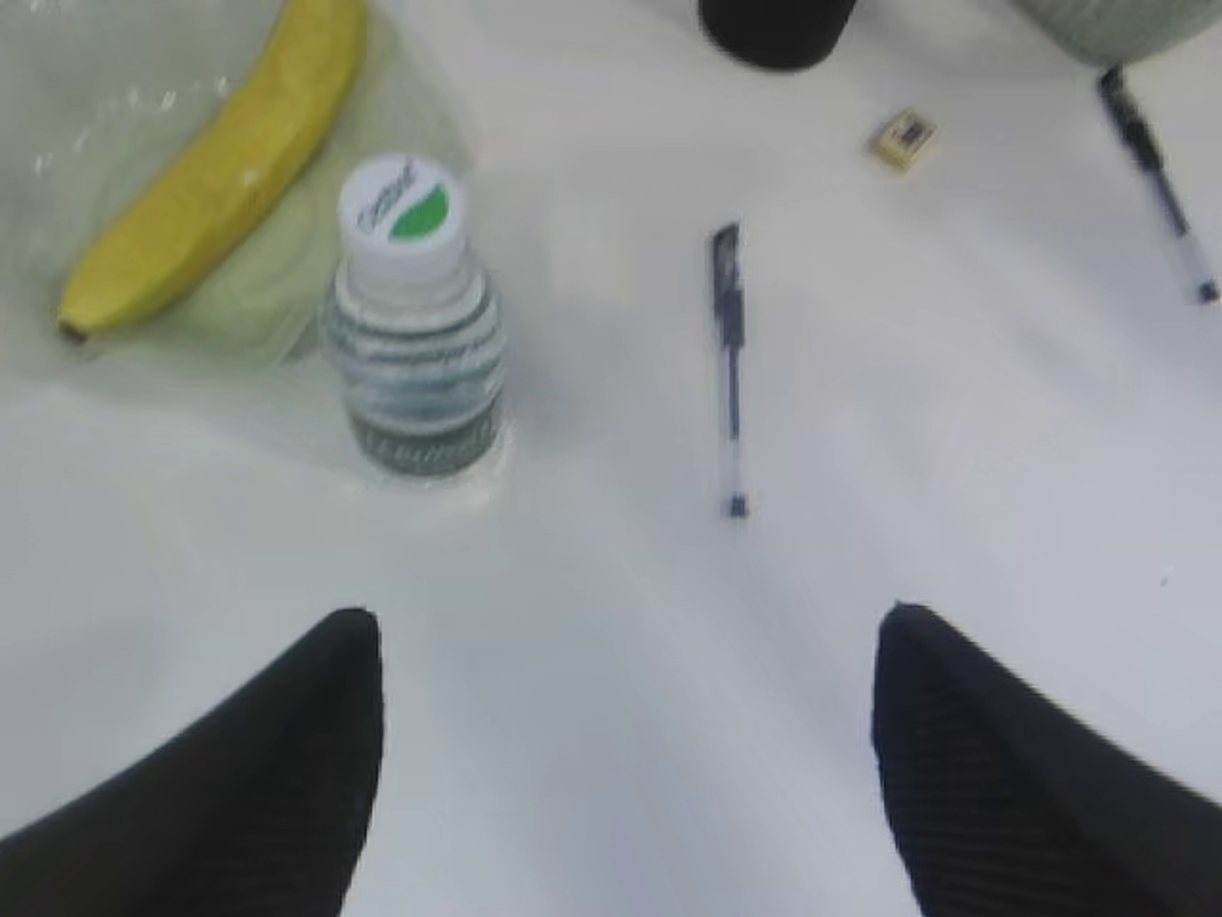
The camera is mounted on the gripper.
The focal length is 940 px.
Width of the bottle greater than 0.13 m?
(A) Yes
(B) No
B
